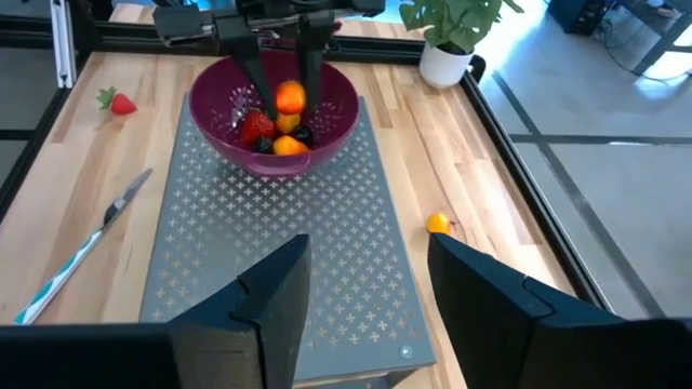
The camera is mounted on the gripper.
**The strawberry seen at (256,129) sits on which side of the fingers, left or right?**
Left.

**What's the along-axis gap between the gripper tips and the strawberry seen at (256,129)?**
Approximately 9.9 inches.

